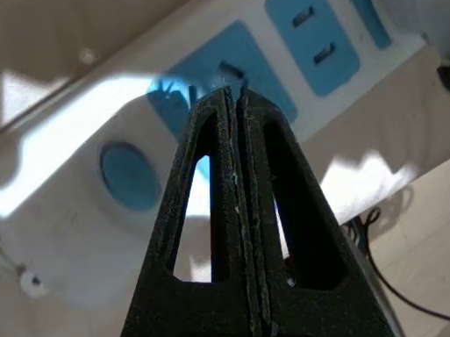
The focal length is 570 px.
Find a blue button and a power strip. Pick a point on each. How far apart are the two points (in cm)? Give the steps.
Blue button: pixel (130, 176), depth ≈ 16.4 cm
Power strip: pixel (282, 32), depth ≈ 17.8 cm
Offset across the image ≈ 6.4 cm
Depth offset = 17.8 - 16.4 = 1.4 cm
Total distance = sqrt(offset across the image^2 + depth offset^2) = sqrt(6.4^2 + 1.4^2) = 6.6 cm
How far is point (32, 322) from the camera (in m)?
0.190
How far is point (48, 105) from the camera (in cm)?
16.6
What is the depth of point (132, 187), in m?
0.164
